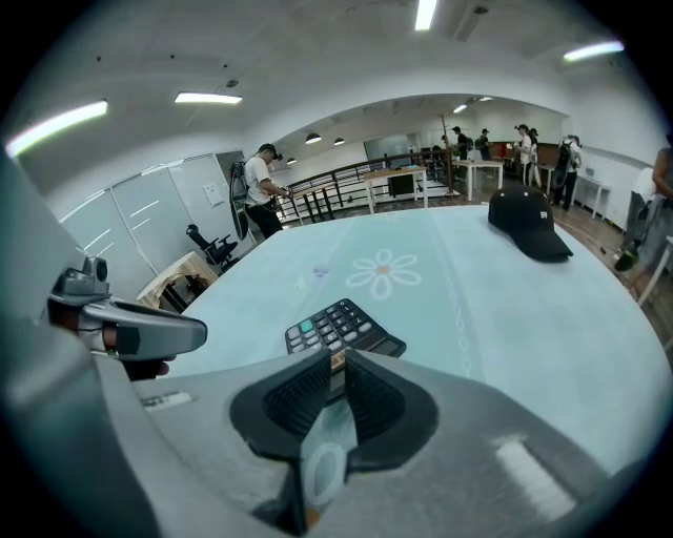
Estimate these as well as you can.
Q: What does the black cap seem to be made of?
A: Fabric.
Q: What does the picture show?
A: A gripper faces a table with a light blue floral cloth holding a calculator and a black cap, in a large room where several people stand near other tables.
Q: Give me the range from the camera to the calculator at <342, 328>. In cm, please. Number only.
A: 20.4
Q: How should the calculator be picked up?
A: Grip it gently by its sides, avoiding the keys.
